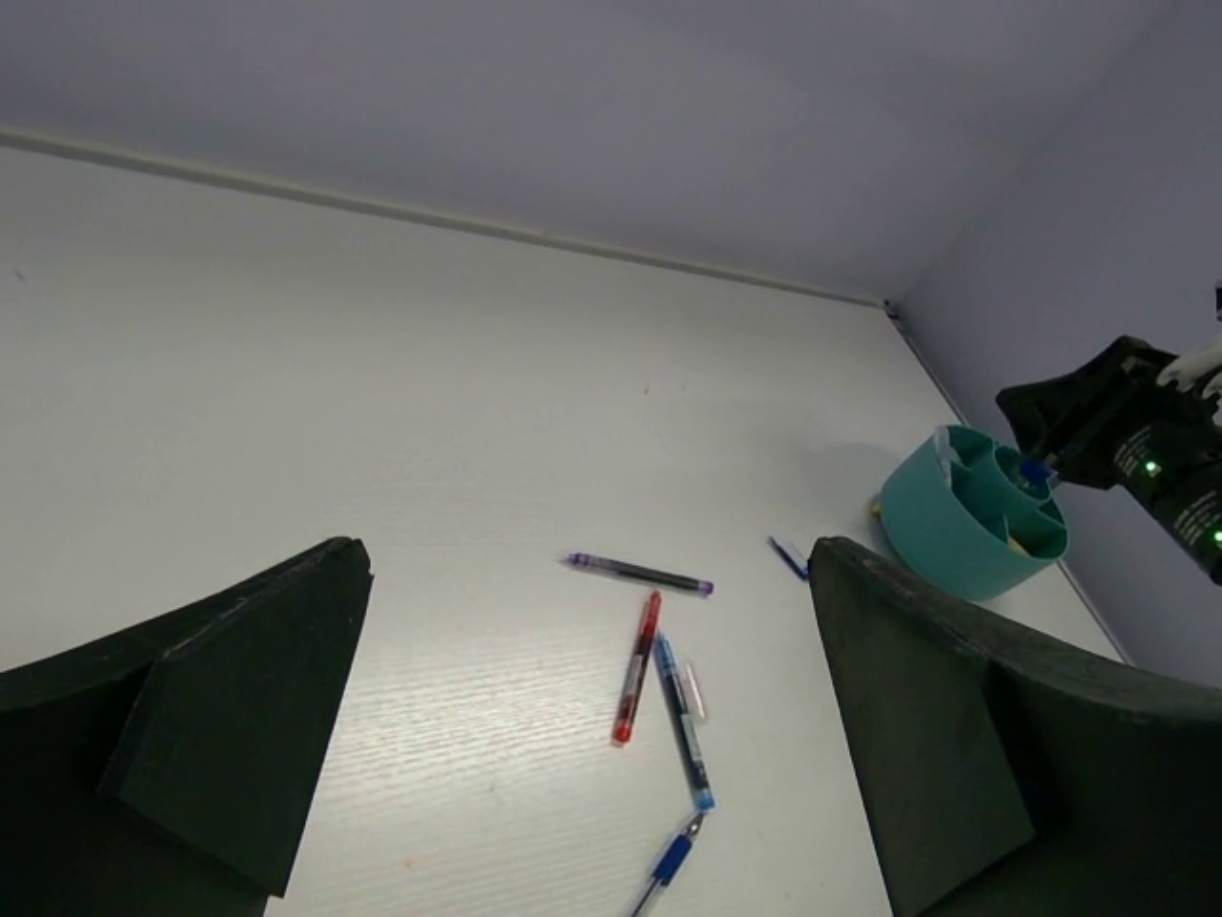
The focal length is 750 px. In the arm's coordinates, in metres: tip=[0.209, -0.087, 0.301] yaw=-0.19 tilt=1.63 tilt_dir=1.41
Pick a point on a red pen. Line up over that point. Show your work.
Red pen: pixel (638, 663)
Going straight down, the gripper lands at: (349, 894)
Offset right in the picture ≈ 0.151 m
Offset up in the picture ≈ 0.148 m
Picture right, in the arm's axes = (cos(yaw), sin(yaw)) = (cos(-0.19), sin(-0.19)) = (0.982, -0.189)
Picture up, in the arm's axes = (-sin(yaw), cos(yaw)) = (0.189, 0.982)
Move = offset right × picture right + offset up × picture up = 0.151 × (0.982, -0.189) + 0.148 × (0.189, 0.982) = (0.176, 0.117) m
Goal = tip + move = (0.209, -0.087) + (0.176, 0.117) = (0.385, 0.030) m
Length of the move = √(0.176² + 0.117²) = 0.211 m
Lined up before the move (within 0.02 m)? 0.211 ≥ 0.02, so no
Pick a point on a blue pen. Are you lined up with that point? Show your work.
Blue pen: pixel (680, 845)
Going straight down, the gripper lands at: (349, 894)
Offset right in the picture ≈ 0.176 m
Offset up in the picture ≈ 0.040 m
Picture right, in the arm's axes = (cos(yaw), sin(yaw)) = (cos(-0.19), sin(-0.19)) = (0.982, -0.189)
Picture up, in the arm's axes = (-sin(yaw), cos(yaw)) = (0.189, 0.982)
Move = offset right × picture right + offset up × picture up = 0.176 × (0.982, -0.189) + 0.040 × (0.189, 0.982) = (0.180, 0.006) m
Goal = tip + move = (0.209, -0.087) + (0.180, 0.006) = (0.389, -0.081) m
Length of the move = √(0.180² + 0.006²) = 0.180 m
Lined up (within 0.02 m)? 0.180 ≥ 0.02, so no
